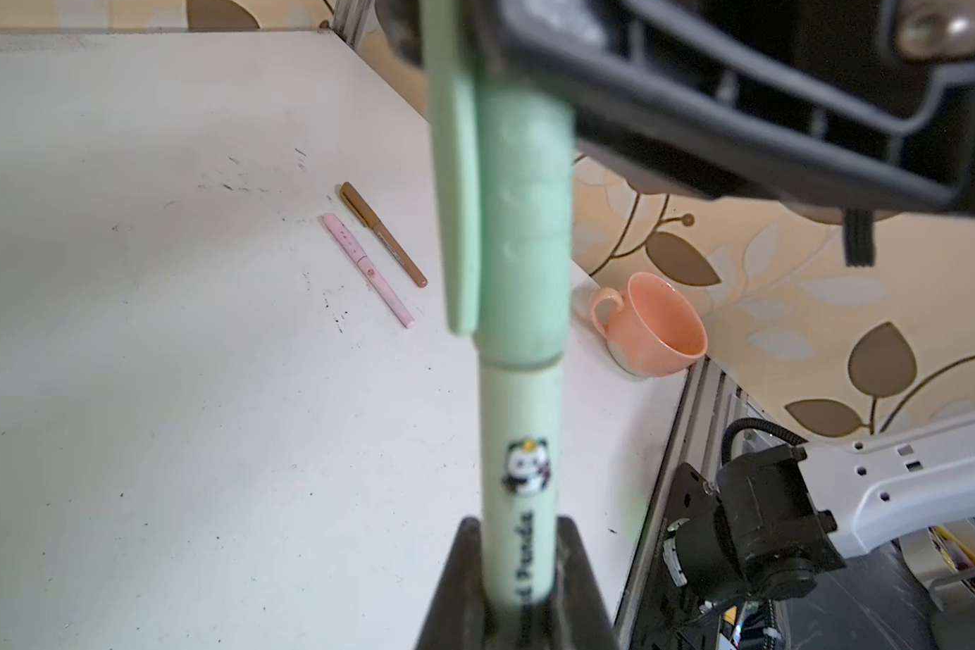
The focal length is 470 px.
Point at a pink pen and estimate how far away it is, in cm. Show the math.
Location: (365, 268)
Edge pixels: (326, 214), (411, 327)
Span in pixels = sqrt((411 - 326)**2 + (327 - 214)**2) = 141 px
Physical span ~ 14.1 cm
Depth = focal length * physical span / span in pixels = 470 * 14.1 / 141 = 47.0 cm
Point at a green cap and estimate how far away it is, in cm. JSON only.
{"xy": [524, 222], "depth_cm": 5.5}
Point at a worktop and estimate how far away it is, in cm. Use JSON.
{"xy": [98, 293], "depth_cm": 32.7}
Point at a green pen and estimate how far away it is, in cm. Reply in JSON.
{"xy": [520, 427], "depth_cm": 6.2}
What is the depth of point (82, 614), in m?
0.234
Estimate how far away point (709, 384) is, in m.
0.653
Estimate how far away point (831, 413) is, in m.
0.651
